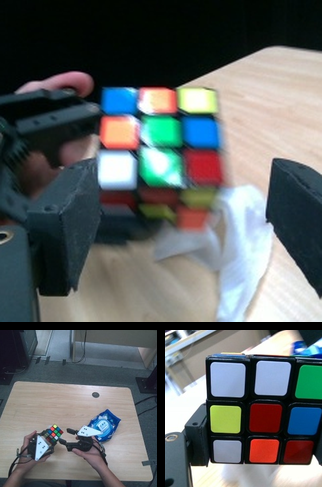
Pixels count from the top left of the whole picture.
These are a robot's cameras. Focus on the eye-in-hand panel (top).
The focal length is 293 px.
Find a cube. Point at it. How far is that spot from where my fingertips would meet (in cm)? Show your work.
Where the fingertips would meet: at (183, 178), depth ~ 11.2 cm
Cube: at (161, 144), depth ~ 13.0 cm
Forward = object depth - fingertip depth = 13.0 - 11.2 = 1.8 cm
Right of the fingertips ~ -0.8 cm
Down from the fingertips ~ -1.4 cm
Total distance = sqrt(forward**2 + right**2 + down**2) = sqrt(1.8**2 + (-0.8)**2 + (-1.4)**2) = 2.4 cm
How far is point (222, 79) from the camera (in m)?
0.503
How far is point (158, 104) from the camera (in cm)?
14.3
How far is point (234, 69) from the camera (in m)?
0.531
